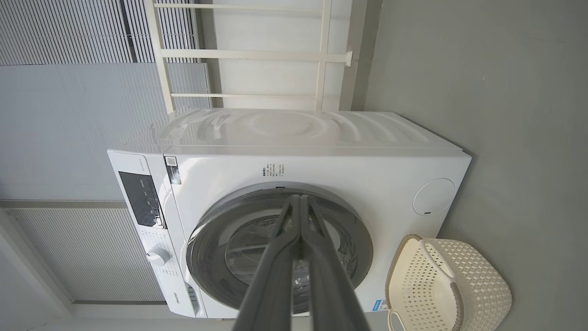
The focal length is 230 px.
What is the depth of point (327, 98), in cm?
115.5
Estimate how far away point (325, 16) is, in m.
0.98
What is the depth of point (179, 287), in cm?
62.3
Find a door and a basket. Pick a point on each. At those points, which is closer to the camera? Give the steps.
Door: pixel (202, 248), depth: about 51.6 cm
Basket: pixel (459, 285), depth: about 38.1 cm
Compare the depths: 38.1 < 51.6
Answer: basket
